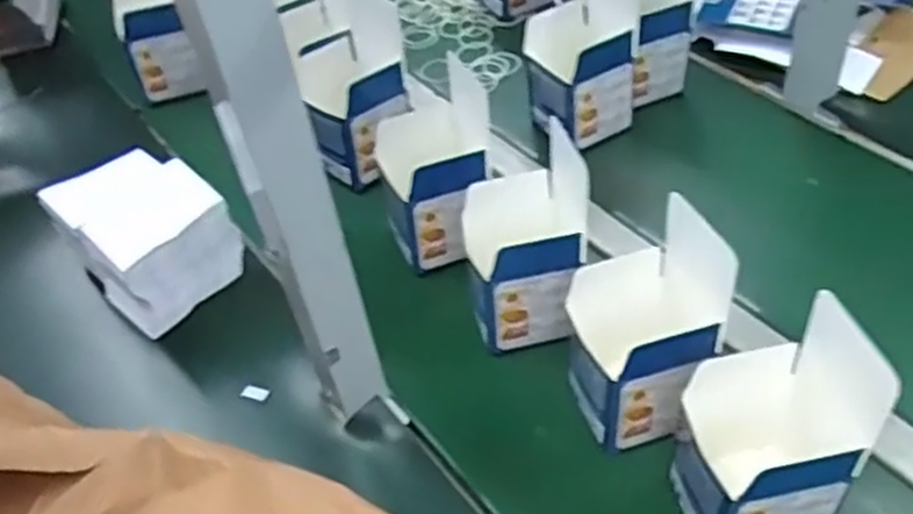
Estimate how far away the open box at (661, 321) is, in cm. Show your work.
Edge pixels: (669, 193), (669, 435)
Physical size ≈ 17.8 cm
Size in pixels = 435 - 193 = 242 px
Focal length ≈ 840 px
Distance from the camera = focal length · physical size / size in pixels = 840 · 17.8 / 242 = 61.8 cm
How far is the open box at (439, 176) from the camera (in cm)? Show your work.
Edge pixels: (447, 52), (435, 269)
Physical size ≈ 20.3 cm
Size in pixels = √((447 - 435)² + (269 - 52)²) = 217 px
Distance from the camera = focal length · physical size / size in pixels = 840 · 20.3 / 217 = 78.6 cm
